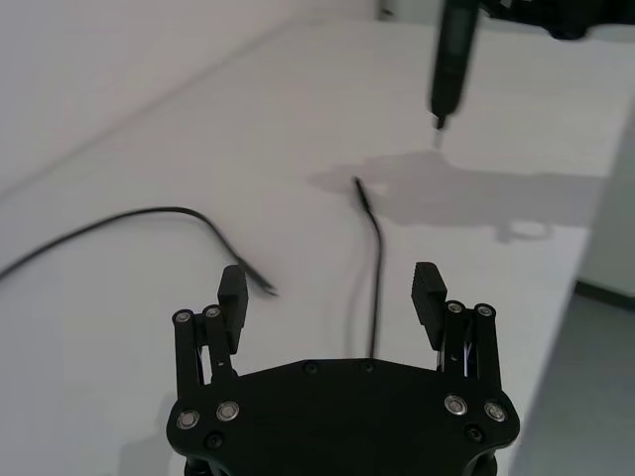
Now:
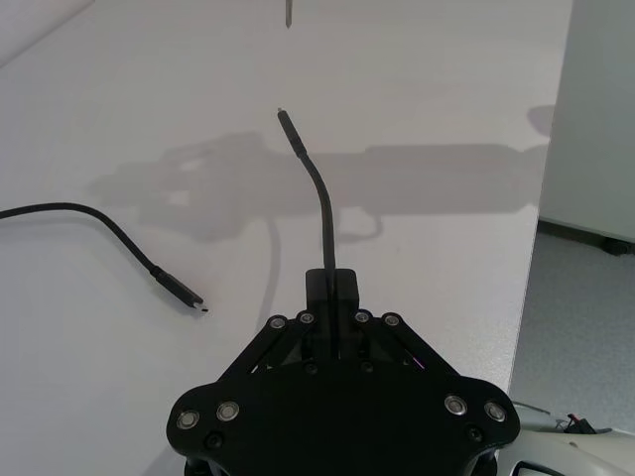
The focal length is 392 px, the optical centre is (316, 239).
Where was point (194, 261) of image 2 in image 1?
[271, 257]
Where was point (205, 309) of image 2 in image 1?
[275, 294]
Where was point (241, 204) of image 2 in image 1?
[314, 217]
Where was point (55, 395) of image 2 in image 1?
[154, 342]
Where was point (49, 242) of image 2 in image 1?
[162, 234]
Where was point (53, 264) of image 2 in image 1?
[163, 250]
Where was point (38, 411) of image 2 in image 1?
[141, 352]
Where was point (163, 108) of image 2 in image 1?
[258, 142]
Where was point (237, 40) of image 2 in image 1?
[324, 92]
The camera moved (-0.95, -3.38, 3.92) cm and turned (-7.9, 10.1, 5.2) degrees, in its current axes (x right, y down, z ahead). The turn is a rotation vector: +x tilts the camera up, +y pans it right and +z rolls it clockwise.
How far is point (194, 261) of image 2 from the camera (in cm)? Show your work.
Match in image 1: (271, 257)
Lens distortion: small
Without the rotation = (271, 257) rotated by (7.9, -10.1, -5.2) degrees = (198, 210)
Parallax in y = 210 - 261 = -51 px
Pixels from centre = 210 - 239 = -29 px
Depth = (focal length * move down - pixels from centre * move ahead) / parallax = (392 * (-3.38) - (-29) * 3.92) / (-51) = (-1324.96 - (-113.68)) / (-51) = -1211.28 / (-51) = 23.8 cm
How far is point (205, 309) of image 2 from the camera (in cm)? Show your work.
Match in image 1: (275, 294)
Lens distortion: small
Without the rotation = (275, 294) rotated by (7.9, -10.1, -5.2) degrees = (207, 247)
Parallax in y = 247 - 309 = -62 px
Pixels from centre = 247 - 239 = 8 px
Depth = (focal length * move down - pixels from centre * move ahead) / parallax = (392 * (-3.38) - 8 * 3.92) / (-62) = (-1324.96 - 31.36) / (-62) = -1356.32 / (-62) = 21.9 cm
